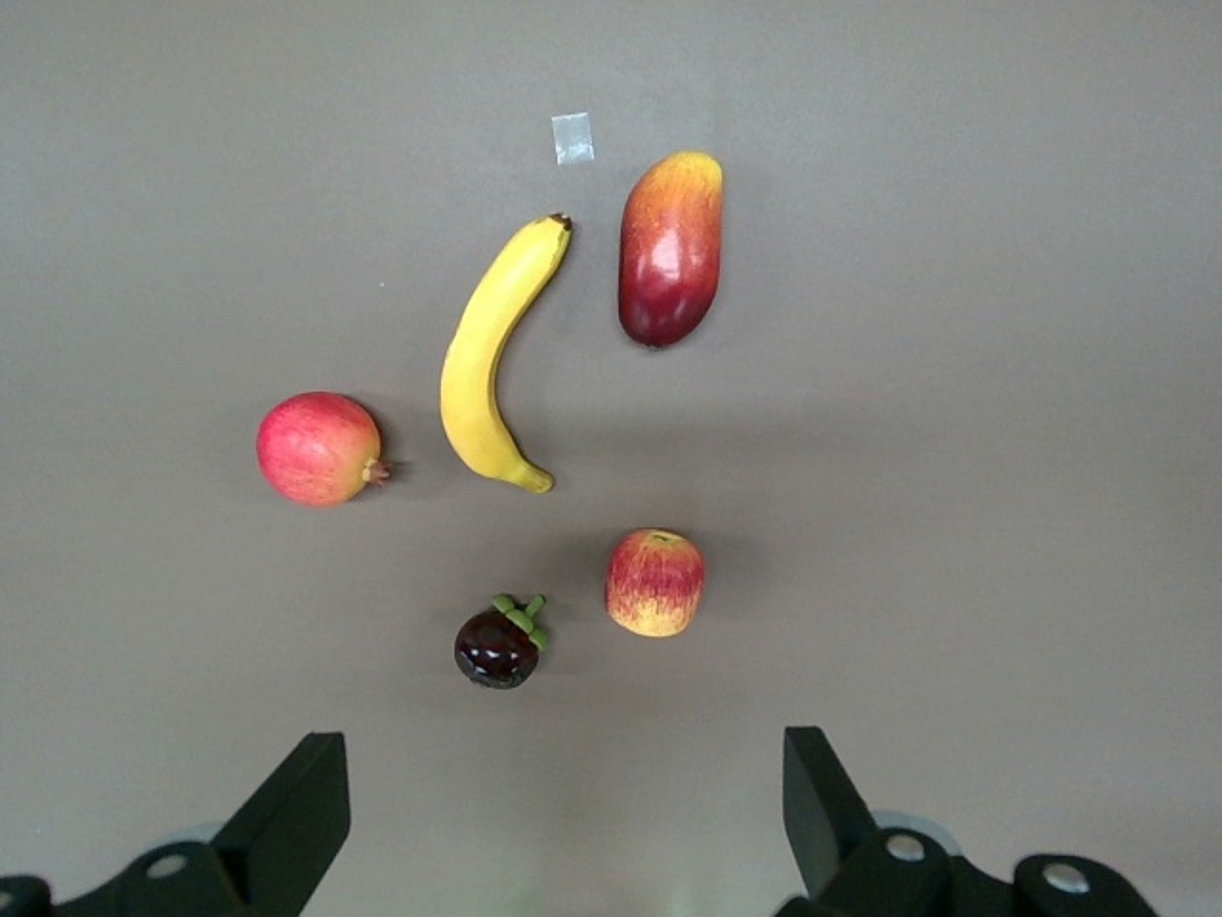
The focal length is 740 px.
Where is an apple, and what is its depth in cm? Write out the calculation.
Location: (655, 581)
Edge pixels: (646, 637), (663, 529)
Span in pixels = sqrt((663 - 646)**2 + (637 - 529)**2) = 109 px
True span ~ 7.5 cm
Depth = focal length * true span / span in pixels = 740 * 7.5 / 109 = 50.9 cm
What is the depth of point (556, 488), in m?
0.54
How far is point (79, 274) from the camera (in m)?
0.52
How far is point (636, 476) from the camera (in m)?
0.54
